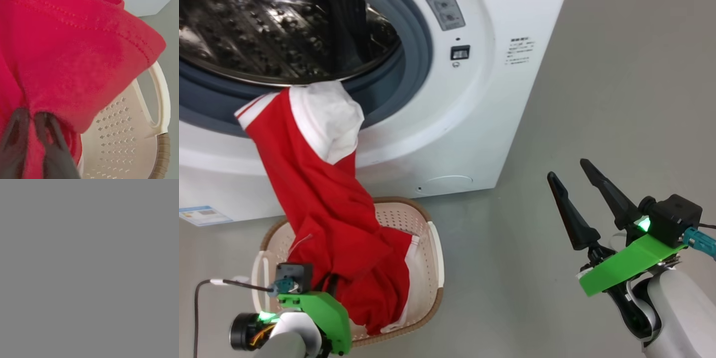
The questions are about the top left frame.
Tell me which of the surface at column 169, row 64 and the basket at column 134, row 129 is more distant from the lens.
The more distant is the surface at column 169, row 64.
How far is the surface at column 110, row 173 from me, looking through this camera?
The depth is 29.1 cm.
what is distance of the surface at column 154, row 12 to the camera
45.8 cm from the camera.
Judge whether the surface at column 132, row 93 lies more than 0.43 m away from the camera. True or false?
False
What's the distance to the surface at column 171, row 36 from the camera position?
Depth: 47.7 cm.
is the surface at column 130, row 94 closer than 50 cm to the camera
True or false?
True
